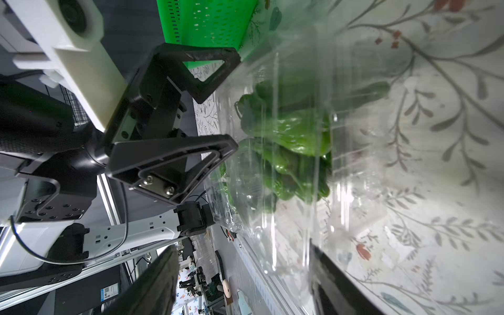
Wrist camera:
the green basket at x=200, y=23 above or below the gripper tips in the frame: Above.
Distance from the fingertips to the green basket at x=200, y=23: 22.5 cm.
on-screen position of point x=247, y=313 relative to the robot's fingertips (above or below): Below.
